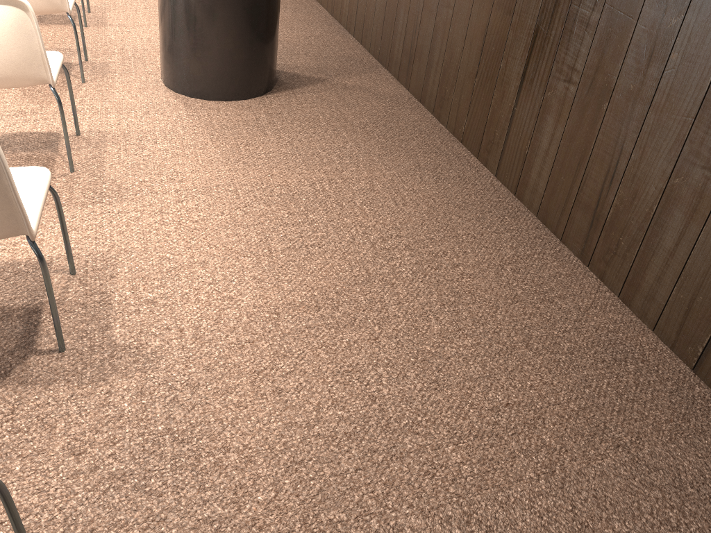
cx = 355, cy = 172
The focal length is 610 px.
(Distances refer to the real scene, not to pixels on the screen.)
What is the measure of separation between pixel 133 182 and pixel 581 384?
2.22 m

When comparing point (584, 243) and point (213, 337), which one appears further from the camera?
point (584, 243)

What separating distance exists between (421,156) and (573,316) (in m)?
1.42

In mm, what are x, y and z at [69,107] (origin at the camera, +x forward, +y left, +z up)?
(3688, 1732, 396)

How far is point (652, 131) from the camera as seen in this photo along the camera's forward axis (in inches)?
97.2

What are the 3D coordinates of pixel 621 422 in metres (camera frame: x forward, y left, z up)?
(2.10, -0.92, -0.86)

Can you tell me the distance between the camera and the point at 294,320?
7.67 ft

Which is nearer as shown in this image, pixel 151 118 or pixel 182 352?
pixel 182 352

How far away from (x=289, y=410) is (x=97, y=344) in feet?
2.37

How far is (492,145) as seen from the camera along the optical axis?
357 cm

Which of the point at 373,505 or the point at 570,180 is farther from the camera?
the point at 570,180

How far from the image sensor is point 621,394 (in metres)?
2.21

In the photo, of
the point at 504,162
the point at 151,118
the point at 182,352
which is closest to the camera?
the point at 182,352

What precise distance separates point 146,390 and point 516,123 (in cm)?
228

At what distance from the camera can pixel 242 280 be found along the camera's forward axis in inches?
98.7

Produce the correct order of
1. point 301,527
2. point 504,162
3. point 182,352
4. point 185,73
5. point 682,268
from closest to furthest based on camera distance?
point 301,527 < point 182,352 < point 682,268 < point 504,162 < point 185,73

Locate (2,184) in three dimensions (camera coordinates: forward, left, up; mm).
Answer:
(1712, 993, -33)

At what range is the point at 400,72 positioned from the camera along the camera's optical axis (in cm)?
470

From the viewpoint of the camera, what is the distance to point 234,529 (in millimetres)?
1629

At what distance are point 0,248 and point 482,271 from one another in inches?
80.9

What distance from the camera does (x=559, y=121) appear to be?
2995mm

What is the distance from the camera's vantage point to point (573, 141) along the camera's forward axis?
2915 millimetres

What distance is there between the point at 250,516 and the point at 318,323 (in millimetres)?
779
